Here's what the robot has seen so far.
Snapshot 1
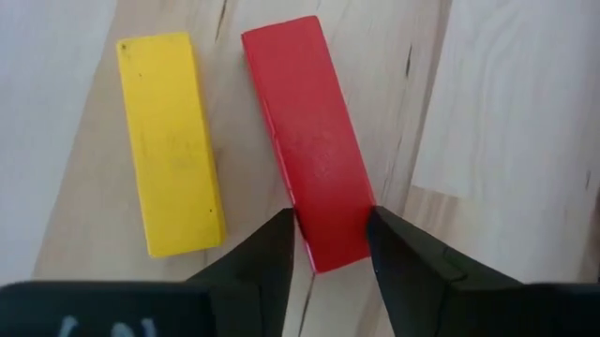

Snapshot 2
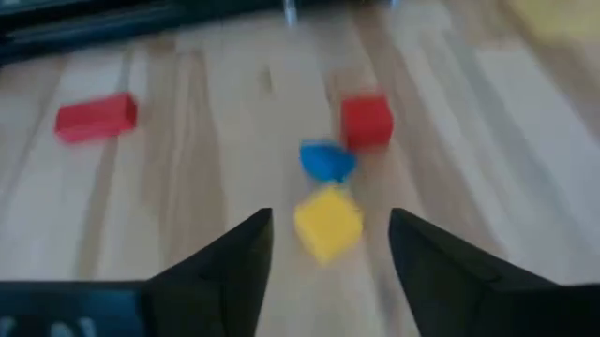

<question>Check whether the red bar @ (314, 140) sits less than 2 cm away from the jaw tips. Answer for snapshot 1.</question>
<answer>nope</answer>
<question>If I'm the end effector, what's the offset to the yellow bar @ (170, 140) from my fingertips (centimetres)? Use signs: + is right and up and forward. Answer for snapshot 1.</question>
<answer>[-5.0, 3.2, -0.9]</answer>
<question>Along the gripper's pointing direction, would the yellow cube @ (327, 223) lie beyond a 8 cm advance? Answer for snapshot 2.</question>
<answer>nope</answer>
